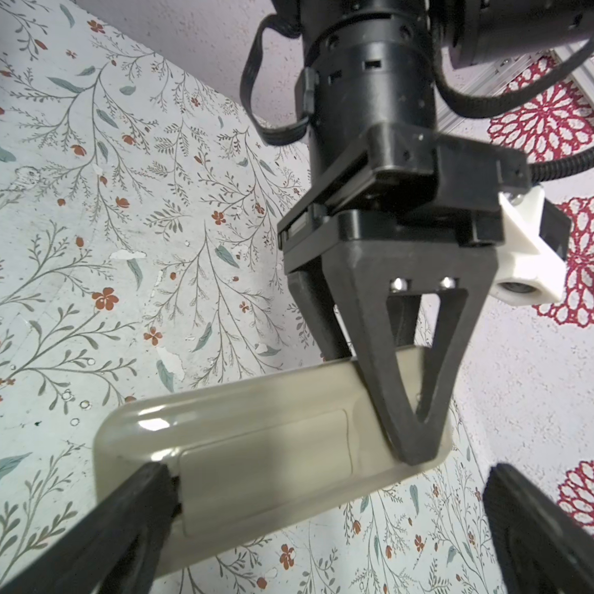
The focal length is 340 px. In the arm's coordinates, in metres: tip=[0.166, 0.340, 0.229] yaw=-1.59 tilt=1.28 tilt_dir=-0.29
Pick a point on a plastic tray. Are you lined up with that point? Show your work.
Plastic tray: at (268, 440)
Spot straight below the gripper: (272, 499)
Error right in the image ≈ -0.007 m
Error up in the image ≈ 0.014 m
Image right, in the arm's axes = (cos(yaw), sin(yaw)) = (cos(-1.59), sin(-1.59)) = (-0.019, -1.000)
Image up, in the arm's axes = (-sin(yaw), cos(yaw)) = (1.000, -0.019)
Move = error right · image right + error up · image up = -0.007 · (-0.019, -1.000) + 0.014 · (1.000, -0.019) = (0.014, 0.007) m
Target = tip + move = (0.166, 0.340) + (0.014, 0.007) = (0.180, 0.347) m
Length of the move = √(0.014² + 0.007²) = 0.016 m
Lined up (within 0.02 m)? 0.016 < 0.02, so yes
